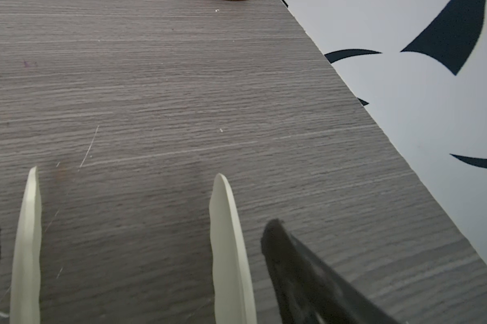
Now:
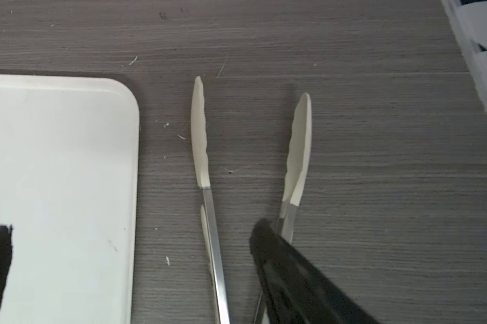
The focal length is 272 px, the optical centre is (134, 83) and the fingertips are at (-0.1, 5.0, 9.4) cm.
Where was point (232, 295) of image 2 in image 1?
out of view
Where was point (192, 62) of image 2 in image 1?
[37, 143]
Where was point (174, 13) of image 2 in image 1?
[13, 67]
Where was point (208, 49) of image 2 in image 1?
[65, 119]
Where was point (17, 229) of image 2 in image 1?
out of view
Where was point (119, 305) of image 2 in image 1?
out of view
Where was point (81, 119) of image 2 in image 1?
out of view
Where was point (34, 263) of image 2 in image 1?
out of view
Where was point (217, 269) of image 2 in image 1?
out of view
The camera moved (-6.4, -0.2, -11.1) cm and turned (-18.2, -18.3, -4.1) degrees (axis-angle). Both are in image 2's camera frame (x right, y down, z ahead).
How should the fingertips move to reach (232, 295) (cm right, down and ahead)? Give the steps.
In image 1: out of view, so can't triangulate
Depth by eye ≈ 21.8 cm
Right of the camera ≈ 7.9 cm
Down from the camera ≈ 15.9 cm
From the fingertips = (right, down, depth) − fingertips = (7.9, 15.9, 21.8) − (-0.1, 5.0, 9.4) = (8.0, 10.9, 12.4) cm
Would closing now pinch that exact spot? no
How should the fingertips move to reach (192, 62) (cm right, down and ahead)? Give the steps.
In image 1: (37, 143)
Lens distortion: small
Corrected for the turn = (37, 143) rotated by (18.2, 18.3, 4.1) degrees = (128, 50)
Shift in x = 128 − 192 = -64 px
Pixels from centre = 128 − 134 = -6 px
Depth = (focal length × move right − pixels from centre × move ahead) ÷ shift = (272 × (-6.4) − (-6) × (-11.1)) ÷ (-64) = (-1740.8 − 66.6) ÷ (-64) = -1807.4 ÷ (-64) = 28.2 cm
Right of the camera = (x − centre x) × depth ÷ focal length = (192 − 134) × 28.2 ÷ 272 = 6.0 cm
Down from the camera = (y − centre y) × depth ÷ focal length = (62 − 83) × 28.2 ÷ 272 = -2.2 cm
From the fingertips = (right, down, depth) − fingertips = (6.0, -2.2, 28.2) − (-0.1, 5.0, 9.4) = (6.1, -7.2, 18.8) cm
Would closing now pinch that exact spot? no
